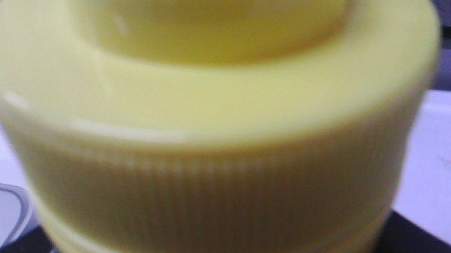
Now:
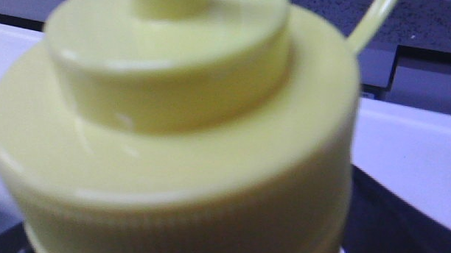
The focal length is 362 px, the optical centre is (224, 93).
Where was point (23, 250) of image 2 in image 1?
on the gripper
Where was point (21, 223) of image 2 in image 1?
on the gripper
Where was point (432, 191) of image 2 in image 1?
[407, 174]
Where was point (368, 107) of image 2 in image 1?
hidden
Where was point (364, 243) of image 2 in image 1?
on the gripper
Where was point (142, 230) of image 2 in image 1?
moved
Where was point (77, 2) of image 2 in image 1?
out of view
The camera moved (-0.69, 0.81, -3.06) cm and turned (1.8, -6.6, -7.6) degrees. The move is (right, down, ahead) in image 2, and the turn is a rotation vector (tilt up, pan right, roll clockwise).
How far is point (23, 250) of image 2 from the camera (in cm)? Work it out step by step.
Same point in image 1: it moves with the camera, so can't triangulate
Estimated depth ≈ 6.9 cm
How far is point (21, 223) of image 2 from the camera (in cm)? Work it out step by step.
Same point in image 1: it moves with the camera, so can't triangulate
Estimated depth ≈ 8.0 cm
